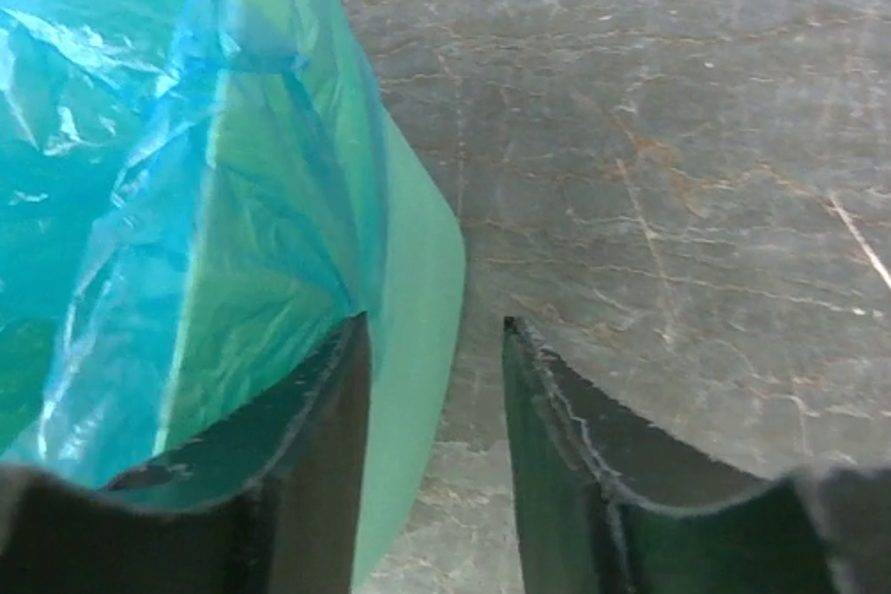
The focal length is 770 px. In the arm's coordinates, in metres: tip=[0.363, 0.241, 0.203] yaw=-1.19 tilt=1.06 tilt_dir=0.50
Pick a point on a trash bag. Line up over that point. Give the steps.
Trash bag: at (48, 4)
Where the gripper would land: (525, 351)
Error right in the image ≈ -0.073 m
Error up in the image ≈ 0.064 m
Image right, in the arm's axes = (cos(yaw), sin(yaw)) = (cos(-1.19), sin(-1.19)) = (0.372, -0.928)
Image up, in the arm's axes = (-sin(yaw), cos(yaw)) = (0.928, 0.372)
Move = error right · image right + error up · image up = -0.073 · (0.372, -0.928) + 0.064 · (0.928, 0.372) = (0.032, 0.092) m
New position = tip + move = (0.363, 0.241) + (0.032, 0.092) = (0.395, 0.333) m
Length of the move = √(0.032² + 0.092²) = 0.097 m
Lined up before moving (within 0.02 m)? 0.097 ≥ 0.02, so no
